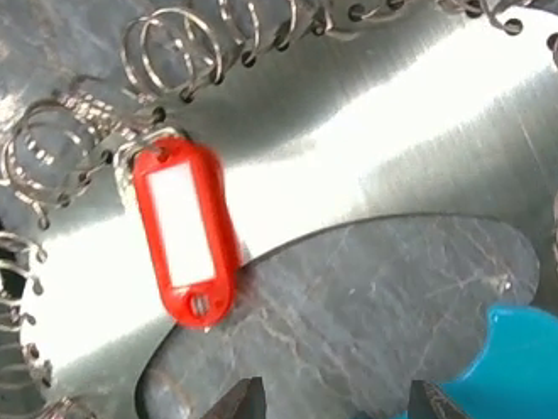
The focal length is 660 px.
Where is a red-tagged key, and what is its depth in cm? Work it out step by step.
Location: (176, 174)
Endpoints: (168, 137), (210, 325)
Size in the image = √((210 − 168)² + (325 − 137)²) = 193 px
Real size ≈ 4.9 cm
Depth = focal length × real size ÷ size in the image = 660 × 4.9 ÷ 193 = 16.8 cm
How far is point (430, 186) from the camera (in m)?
0.154
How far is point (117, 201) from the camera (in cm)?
18.2
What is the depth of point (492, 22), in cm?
14.5
